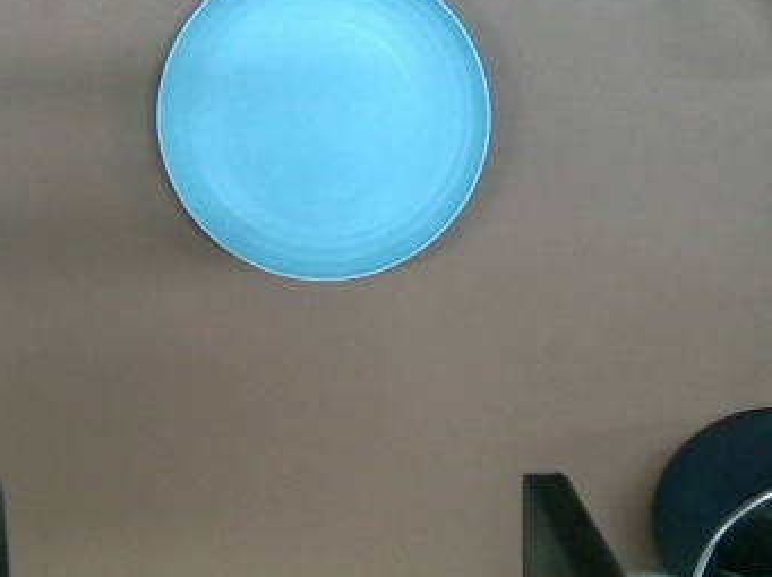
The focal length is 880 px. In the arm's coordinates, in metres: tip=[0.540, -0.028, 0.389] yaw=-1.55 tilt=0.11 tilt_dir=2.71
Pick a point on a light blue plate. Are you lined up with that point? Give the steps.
Light blue plate: pixel (322, 91)
Where the gripper would land: (332, 129)
Gap right in the image ≈ -0.006 m
Gap up in the image ≈ 0.024 m
Image right, in the arm's axes = (cos(yaw), sin(yaw)) = (cos(-1.55), sin(-1.55)) = (0.021, -1.000)
Image up, in the arm's axes = (-sin(yaw), cos(yaw)) = (1.000, 0.021)
Move = gap right × image right + gap up × image up = -0.006 × (0.021, -1.000) + 0.024 × (1.000, 0.021) = (0.024, 0.007) m
Target = tip + move = (0.540, -0.028) + (0.024, 0.007) = (0.564, -0.021) m
Distance to move = √(0.024² + 0.007²) = 0.025 m
Lined up (within 0.02 m)? 0.025 ≥ 0.02, so no
